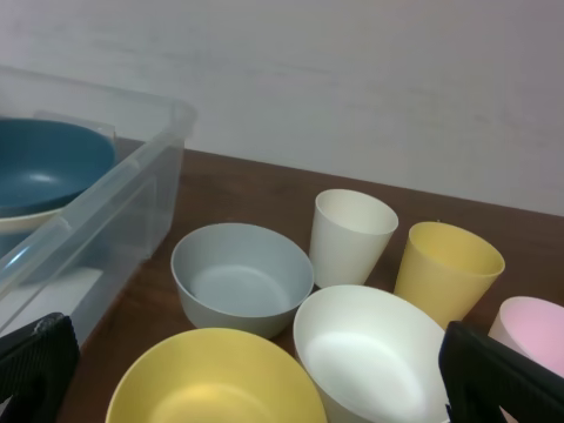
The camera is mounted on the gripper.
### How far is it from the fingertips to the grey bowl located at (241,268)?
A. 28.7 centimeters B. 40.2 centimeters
A

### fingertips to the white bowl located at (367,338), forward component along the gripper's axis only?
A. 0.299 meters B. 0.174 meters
B

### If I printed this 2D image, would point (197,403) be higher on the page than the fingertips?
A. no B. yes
A

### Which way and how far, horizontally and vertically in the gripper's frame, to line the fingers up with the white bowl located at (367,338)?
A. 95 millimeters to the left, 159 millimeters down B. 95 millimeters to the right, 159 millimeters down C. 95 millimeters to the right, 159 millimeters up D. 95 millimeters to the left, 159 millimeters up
B

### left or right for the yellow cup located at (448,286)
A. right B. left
A

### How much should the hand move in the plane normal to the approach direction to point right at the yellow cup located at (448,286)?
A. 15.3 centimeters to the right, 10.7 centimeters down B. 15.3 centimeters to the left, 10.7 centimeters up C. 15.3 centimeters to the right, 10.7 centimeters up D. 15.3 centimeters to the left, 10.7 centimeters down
A

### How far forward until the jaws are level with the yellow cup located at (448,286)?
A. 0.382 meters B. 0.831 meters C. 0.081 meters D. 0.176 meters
D

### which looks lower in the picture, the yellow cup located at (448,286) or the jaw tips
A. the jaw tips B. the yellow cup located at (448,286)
A

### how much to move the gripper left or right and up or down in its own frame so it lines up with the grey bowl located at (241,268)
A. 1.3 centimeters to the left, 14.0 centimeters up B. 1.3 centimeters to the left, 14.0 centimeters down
B

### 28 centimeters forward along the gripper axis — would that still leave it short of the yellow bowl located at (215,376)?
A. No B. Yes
A

